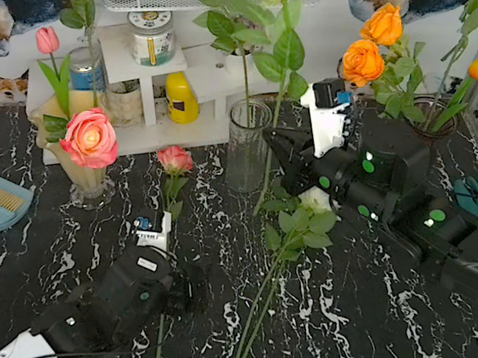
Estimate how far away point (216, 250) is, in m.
0.991
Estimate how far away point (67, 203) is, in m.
1.065
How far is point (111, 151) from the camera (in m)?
0.702
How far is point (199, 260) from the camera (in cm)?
98.0
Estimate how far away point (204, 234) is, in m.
1.012
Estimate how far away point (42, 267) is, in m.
0.977
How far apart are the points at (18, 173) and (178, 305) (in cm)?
56.1
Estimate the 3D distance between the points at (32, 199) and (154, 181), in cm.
24.8
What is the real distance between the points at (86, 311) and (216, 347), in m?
0.335
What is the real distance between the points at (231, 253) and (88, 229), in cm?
28.1
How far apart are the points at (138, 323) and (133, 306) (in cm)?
4.8
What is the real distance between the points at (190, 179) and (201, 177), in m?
0.025
